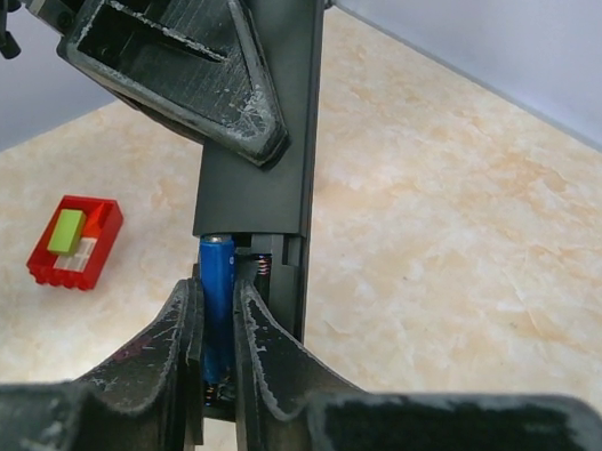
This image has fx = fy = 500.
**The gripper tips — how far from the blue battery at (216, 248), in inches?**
0.7

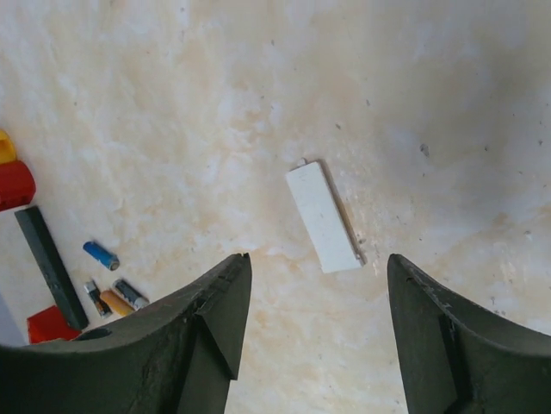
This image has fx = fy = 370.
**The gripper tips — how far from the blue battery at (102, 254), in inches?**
11.4

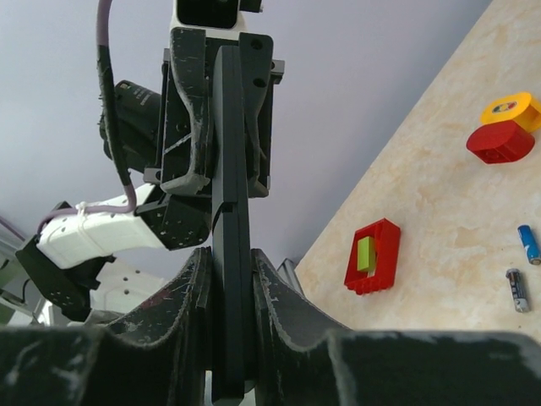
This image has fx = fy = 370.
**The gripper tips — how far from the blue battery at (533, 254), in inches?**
13.1

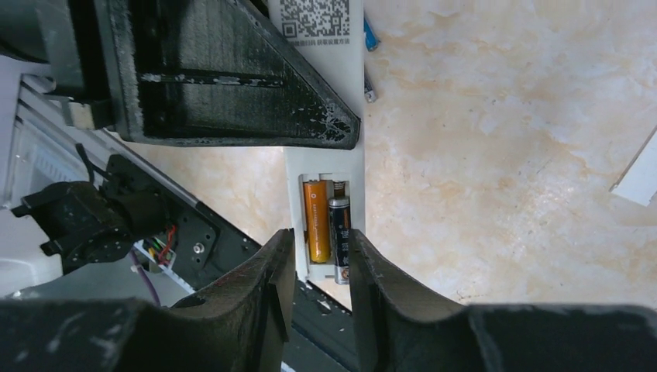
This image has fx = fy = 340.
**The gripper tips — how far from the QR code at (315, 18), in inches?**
3.4

